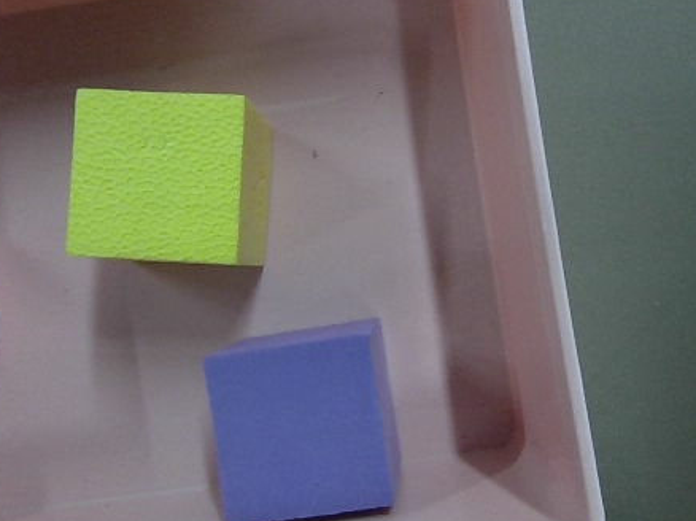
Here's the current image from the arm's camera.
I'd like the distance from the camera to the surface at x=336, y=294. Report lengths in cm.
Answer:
32.1 cm
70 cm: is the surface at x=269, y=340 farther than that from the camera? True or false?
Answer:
False
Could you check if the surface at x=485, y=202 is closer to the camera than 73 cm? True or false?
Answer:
True
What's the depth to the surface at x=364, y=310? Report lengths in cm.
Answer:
32.0 cm
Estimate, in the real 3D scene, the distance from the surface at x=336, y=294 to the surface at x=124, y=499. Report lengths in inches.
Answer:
5.0 in
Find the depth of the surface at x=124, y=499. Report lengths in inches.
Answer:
12.9 in
